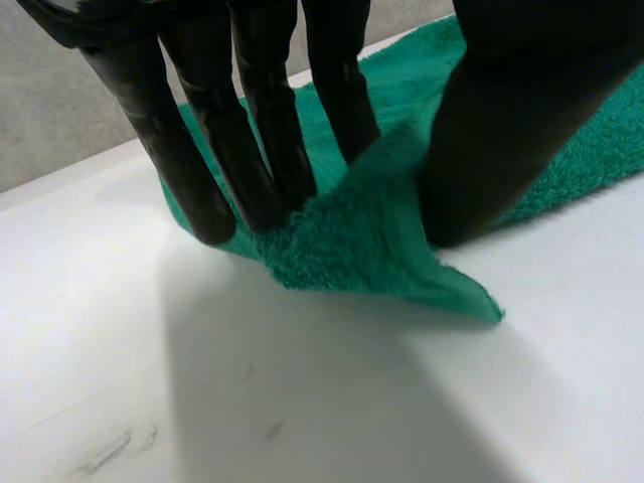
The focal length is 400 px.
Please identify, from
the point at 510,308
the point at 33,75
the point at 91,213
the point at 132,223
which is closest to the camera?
the point at 510,308

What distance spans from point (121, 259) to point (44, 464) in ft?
0.419

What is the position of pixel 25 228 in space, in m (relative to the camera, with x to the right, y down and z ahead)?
(-0.264, -0.014, 0.347)

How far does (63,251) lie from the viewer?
26.8cm

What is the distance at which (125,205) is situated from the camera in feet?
1.017

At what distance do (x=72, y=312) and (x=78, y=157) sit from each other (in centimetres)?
48.8

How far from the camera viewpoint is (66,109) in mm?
553

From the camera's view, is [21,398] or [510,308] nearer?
[510,308]

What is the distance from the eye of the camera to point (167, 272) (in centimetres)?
19.8

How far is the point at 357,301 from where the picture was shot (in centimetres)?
14.5

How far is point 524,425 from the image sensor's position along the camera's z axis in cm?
10.0

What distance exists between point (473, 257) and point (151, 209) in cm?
22.8

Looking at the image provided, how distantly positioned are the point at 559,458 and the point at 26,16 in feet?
2.241

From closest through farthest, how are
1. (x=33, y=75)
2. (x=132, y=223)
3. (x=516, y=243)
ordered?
(x=516, y=243), (x=132, y=223), (x=33, y=75)

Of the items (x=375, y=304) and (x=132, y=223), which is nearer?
(x=375, y=304)

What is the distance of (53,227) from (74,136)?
319 mm

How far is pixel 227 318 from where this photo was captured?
0.154 metres

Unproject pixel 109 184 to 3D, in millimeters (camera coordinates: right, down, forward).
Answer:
(-213, -60, 392)

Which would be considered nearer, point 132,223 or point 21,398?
point 21,398

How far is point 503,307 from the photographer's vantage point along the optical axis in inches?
5.01

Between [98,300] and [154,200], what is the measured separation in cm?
12.3

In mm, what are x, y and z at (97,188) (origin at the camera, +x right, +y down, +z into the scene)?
(-225, -56, 391)

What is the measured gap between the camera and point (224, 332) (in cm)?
14.8
